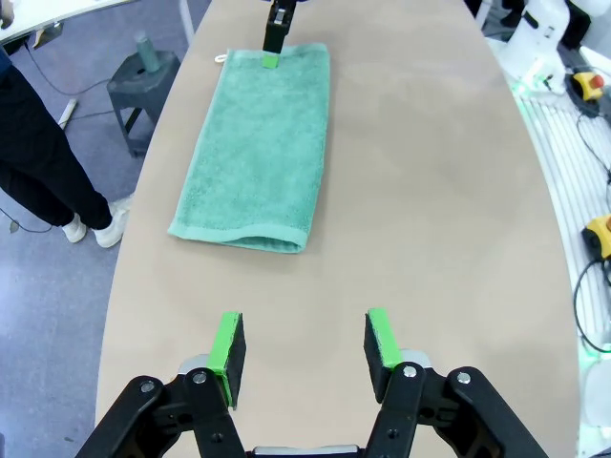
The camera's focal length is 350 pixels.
[request] Okay, the spot at pixel [505, 433] versus the spot at pixel [241, 433]: which one's closer to the camera?
[reply] I'd say the spot at pixel [505, 433].
[request] Okay, the spot at pixel [17, 309] versus the spot at pixel [212, 421]: which one's closer to the camera?
[reply] I'd say the spot at pixel [212, 421].
[request] Okay, the spot at pixel [404, 40] versus the spot at pixel [330, 146]: which one's closer to the camera?
[reply] I'd say the spot at pixel [330, 146].
[request] What's the distance from my viewpoint to the spot at pixel [78, 307] in cm?
[reply] Roughly 123.0 centimetres.
[request] Find the distance between the spot at pixel [404, 40] and the spot at pixel [330, 146]. Report lengths in cm.
[reply] Approximately 31.0 centimetres.
[request] Calculate the distance from the spot at pixel [17, 309] to the spot at pixel [241, 433]. Report lengths in cm.
[reply] Roughly 157.5 centimetres.
